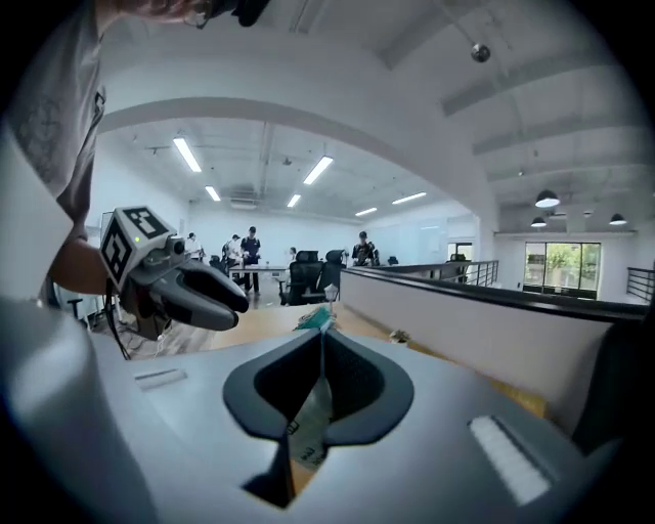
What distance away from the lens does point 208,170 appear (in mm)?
3535

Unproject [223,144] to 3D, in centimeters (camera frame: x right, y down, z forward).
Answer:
(-232.7, -256.3, 266.8)

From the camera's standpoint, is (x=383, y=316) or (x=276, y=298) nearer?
(x=383, y=316)

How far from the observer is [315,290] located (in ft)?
7.323

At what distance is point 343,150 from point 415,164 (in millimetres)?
2338

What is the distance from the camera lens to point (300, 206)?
5.798 meters

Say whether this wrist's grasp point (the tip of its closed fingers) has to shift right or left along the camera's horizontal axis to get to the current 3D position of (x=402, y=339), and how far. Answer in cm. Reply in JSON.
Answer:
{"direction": "right", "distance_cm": 30.2}

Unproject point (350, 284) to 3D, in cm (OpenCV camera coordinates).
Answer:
(17.2, 18.7, 107.7)

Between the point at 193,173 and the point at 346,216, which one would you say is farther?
the point at 346,216

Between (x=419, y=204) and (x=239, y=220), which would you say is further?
(x=239, y=220)

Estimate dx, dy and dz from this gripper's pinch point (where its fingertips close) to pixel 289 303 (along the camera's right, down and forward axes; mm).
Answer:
(-522, 601, 2020)

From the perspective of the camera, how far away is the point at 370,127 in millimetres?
1147

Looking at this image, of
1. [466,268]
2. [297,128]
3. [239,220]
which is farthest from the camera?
[239,220]

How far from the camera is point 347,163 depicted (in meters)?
3.732

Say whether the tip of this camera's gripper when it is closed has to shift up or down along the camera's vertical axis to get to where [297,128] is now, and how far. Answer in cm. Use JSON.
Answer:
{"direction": "up", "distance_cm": 115.5}

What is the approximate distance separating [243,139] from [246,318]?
3.700 metres

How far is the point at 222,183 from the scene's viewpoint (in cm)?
449.1

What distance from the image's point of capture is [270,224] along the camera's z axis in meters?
5.754

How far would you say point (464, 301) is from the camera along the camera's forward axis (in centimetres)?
42.3

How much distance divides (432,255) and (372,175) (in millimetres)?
3115

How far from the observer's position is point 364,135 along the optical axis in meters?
1.154

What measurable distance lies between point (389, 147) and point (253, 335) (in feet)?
6.109

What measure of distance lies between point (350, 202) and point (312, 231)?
1.854 meters

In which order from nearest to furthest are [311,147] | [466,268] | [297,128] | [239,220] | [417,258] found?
[297,128]
[466,268]
[311,147]
[417,258]
[239,220]

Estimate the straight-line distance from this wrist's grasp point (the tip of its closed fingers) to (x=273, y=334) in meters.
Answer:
0.680

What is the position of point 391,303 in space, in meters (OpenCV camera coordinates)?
(0.332, 0.233, 0.737)

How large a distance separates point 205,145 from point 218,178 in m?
1.764
